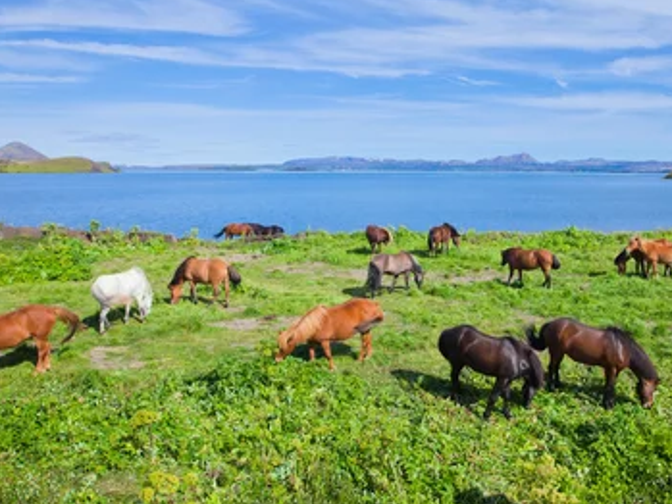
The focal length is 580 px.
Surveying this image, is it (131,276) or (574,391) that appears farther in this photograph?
(131,276)

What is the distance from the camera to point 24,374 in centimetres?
1340

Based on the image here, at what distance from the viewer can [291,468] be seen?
8631mm

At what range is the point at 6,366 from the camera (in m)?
14.0

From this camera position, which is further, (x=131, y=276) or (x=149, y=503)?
(x=131, y=276)

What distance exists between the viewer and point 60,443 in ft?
31.7

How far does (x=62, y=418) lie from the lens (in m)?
10.4

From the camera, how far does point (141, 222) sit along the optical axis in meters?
66.1

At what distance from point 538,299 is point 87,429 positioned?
13795mm

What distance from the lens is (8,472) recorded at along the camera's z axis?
870 centimetres

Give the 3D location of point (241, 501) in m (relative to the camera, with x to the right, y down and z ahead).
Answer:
(-1.10, 3.01, 7.45)

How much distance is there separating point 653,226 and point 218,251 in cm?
4759

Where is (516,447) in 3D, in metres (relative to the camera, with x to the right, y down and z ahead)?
(2.90, 3.10, 9.11)

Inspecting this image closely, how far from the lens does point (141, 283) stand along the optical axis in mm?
17172

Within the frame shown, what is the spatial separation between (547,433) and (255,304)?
37.0 feet

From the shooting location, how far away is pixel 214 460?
29.7 feet

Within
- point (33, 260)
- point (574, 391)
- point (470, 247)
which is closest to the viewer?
point (574, 391)

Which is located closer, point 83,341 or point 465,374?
point 465,374

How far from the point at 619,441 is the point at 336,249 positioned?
2305 cm

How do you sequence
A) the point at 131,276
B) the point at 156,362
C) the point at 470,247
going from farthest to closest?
the point at 470,247
the point at 131,276
the point at 156,362

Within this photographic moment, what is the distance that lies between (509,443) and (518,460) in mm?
800

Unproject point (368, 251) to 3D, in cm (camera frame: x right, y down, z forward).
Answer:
(184, -8, 3077)

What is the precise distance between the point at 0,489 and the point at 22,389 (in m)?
4.98
